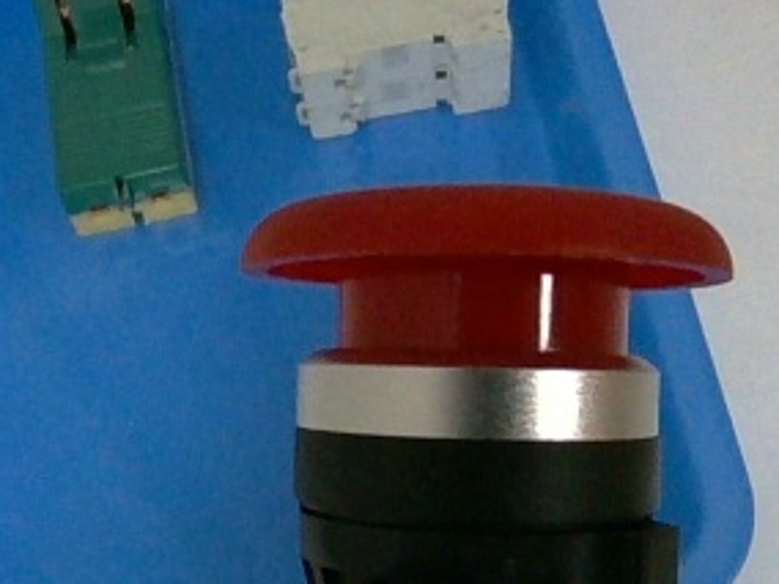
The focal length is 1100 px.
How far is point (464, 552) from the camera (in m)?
0.077
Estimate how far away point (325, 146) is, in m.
0.398
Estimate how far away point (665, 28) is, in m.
0.411
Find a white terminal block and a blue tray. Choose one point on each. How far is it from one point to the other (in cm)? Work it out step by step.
White terminal block: at (404, 23), depth ≈ 37.0 cm
Blue tray: at (61, 420), depth ≈ 36.2 cm
Offset across the image ≈ 17.6 cm
Depth offset = 37.0 - 36.2 = 0.8 cm
Total distance = √(offset across the image² + depth offset²) = √(17.6² + 0.8²) = 17.6 cm
